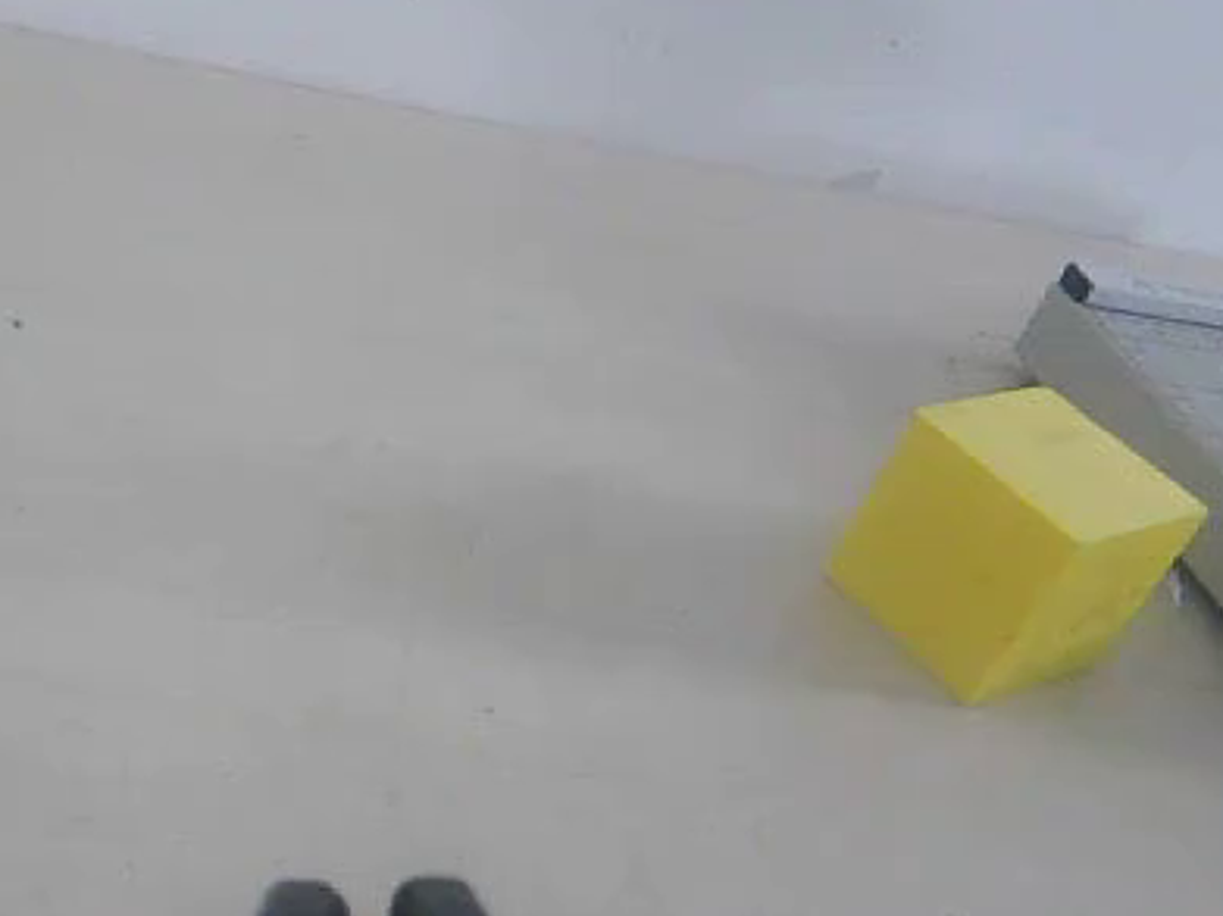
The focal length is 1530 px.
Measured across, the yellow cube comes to 8.4 centimetres.
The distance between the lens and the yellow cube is 40.2 centimetres.
